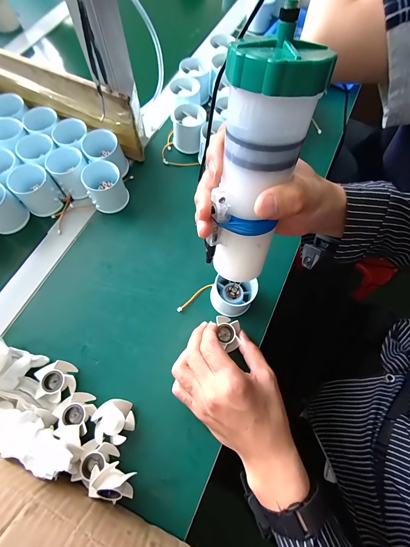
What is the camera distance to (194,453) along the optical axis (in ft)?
0.94

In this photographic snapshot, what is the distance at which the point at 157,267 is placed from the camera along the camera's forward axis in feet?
1.18

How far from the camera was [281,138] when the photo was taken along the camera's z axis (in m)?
0.16

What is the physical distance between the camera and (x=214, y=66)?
45.0 centimetres

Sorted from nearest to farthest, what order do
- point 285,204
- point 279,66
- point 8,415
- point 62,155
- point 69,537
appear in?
point 279,66 < point 285,204 < point 69,537 < point 8,415 < point 62,155

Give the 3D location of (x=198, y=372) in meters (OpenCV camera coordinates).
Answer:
(-0.007, 0.104, 0.271)

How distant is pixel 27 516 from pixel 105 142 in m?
0.43

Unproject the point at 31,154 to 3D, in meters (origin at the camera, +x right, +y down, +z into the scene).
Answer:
(-0.259, -0.178, 0.386)

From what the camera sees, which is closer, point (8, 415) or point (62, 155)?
point (8, 415)

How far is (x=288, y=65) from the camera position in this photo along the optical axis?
127mm

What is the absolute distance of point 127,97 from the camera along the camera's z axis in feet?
1.09

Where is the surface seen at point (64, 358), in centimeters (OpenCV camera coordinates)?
(-17.1, 10.4, 31.5)

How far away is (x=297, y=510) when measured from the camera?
0.23m

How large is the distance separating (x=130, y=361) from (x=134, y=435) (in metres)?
0.08

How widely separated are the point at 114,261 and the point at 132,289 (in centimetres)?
4.9

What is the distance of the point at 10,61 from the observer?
14.38 inches

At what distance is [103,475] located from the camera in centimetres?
25.2

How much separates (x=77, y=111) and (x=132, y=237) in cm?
20.9

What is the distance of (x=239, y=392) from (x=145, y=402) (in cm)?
12.4

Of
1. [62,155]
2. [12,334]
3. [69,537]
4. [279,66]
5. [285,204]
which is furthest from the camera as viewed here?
[62,155]

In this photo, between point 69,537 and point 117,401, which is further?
point 117,401

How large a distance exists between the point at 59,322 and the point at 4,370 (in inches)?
2.90

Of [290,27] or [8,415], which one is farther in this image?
[8,415]
